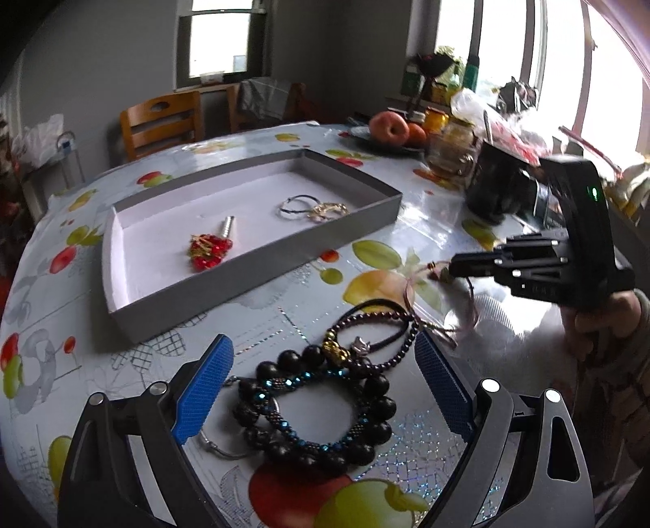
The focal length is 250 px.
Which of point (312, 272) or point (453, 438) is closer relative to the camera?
point (453, 438)

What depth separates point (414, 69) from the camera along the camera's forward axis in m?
0.810

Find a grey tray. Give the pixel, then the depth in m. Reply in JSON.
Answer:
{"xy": [252, 268], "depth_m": 0.176}

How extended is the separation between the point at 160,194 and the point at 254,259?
0.195 meters

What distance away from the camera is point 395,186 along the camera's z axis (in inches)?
14.69

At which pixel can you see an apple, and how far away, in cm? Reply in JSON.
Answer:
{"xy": [388, 126], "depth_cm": 46.9}

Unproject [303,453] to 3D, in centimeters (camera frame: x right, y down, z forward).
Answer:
(-1.1, 9.3, 10.1)

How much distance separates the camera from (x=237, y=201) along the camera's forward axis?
11.48 inches

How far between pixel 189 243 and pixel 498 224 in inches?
16.82

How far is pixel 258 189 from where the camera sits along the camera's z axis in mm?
317

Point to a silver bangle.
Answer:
(297, 205)

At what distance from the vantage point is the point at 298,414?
125mm

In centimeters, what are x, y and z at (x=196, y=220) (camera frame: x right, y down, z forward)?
(-14.8, -5.6, 25.6)

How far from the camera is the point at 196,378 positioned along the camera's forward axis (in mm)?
75

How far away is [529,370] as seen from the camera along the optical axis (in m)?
0.145

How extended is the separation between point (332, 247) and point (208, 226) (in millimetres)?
137

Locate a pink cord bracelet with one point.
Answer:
(410, 284)

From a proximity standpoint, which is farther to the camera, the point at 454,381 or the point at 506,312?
the point at 506,312

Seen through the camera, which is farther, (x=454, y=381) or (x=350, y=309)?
(x=350, y=309)

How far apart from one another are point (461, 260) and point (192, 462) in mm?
255

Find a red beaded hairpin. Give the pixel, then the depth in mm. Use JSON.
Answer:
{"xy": [209, 248], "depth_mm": 204}

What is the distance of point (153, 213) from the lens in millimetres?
256
